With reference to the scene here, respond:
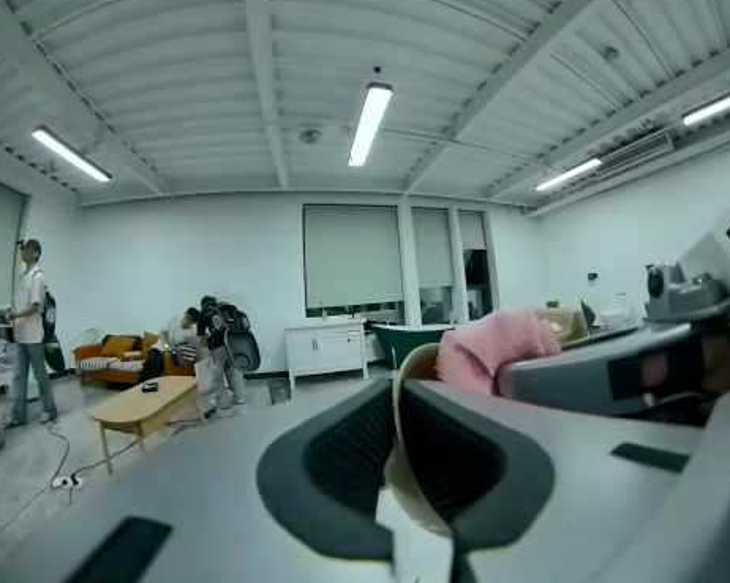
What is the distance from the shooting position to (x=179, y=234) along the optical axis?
3.071 m

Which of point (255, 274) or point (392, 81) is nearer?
point (392, 81)

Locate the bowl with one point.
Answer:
(408, 479)

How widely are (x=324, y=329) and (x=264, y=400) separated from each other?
1083mm

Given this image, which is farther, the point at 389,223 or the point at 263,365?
the point at 389,223

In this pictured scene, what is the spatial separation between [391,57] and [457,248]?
3282mm

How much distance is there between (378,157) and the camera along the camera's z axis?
2.893 m

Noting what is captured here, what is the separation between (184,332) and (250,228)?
1.735 meters

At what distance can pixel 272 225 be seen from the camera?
3.438m

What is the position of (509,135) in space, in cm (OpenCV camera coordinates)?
(175.7, -190.9, 223.8)

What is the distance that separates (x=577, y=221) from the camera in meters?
3.444

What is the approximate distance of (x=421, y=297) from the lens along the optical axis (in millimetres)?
4003

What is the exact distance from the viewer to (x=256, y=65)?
1184mm

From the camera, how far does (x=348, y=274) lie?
3715 millimetres

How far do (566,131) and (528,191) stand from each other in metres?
1.931

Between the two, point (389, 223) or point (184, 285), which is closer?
point (184, 285)

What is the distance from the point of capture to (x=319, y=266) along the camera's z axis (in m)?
3.625

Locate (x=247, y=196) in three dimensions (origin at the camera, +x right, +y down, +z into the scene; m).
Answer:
(-1.843, -1.420, 3.347)
